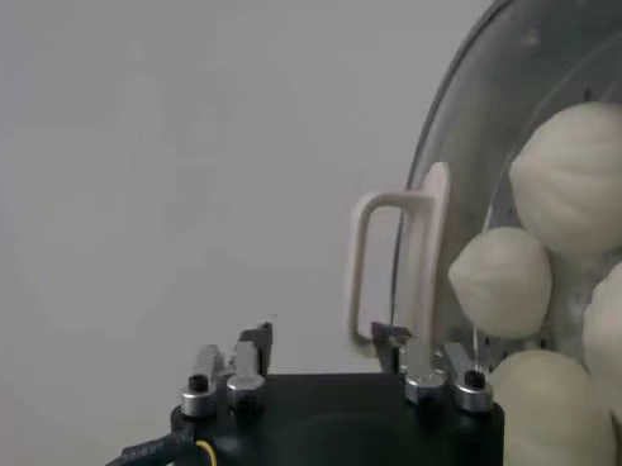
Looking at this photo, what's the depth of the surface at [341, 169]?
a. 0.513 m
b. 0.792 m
a
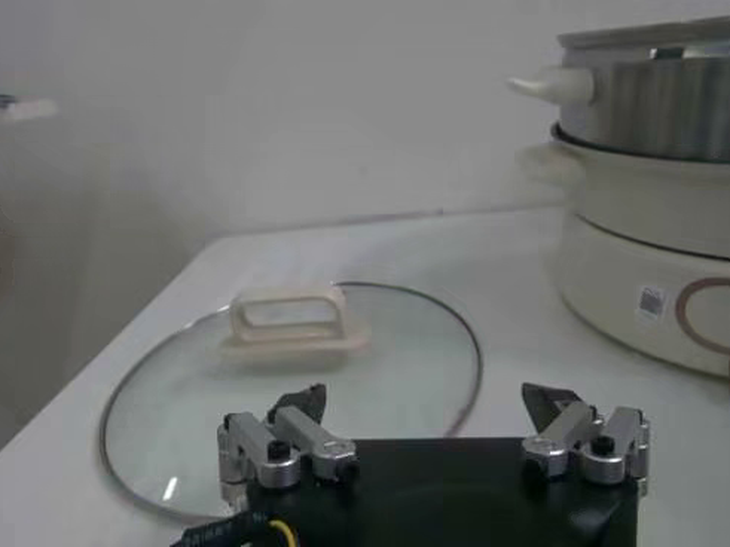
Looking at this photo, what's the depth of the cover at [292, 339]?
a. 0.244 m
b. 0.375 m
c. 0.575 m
b
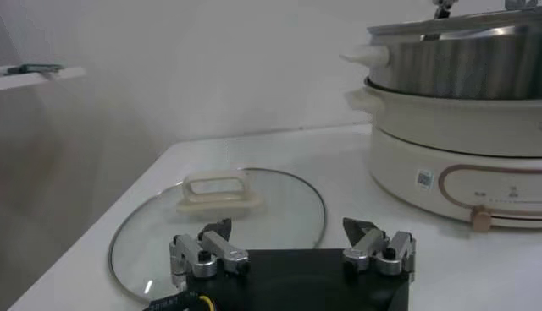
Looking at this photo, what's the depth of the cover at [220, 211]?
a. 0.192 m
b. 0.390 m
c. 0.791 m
b
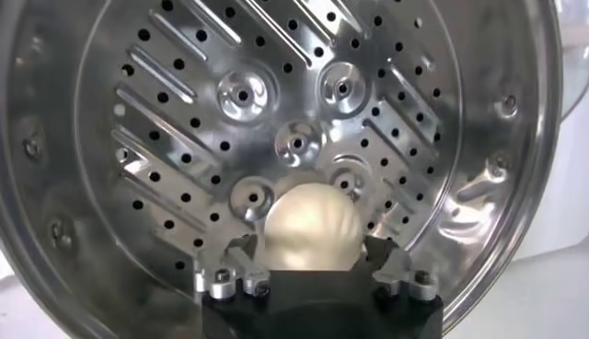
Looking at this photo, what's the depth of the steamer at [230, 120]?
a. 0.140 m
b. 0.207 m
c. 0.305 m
b
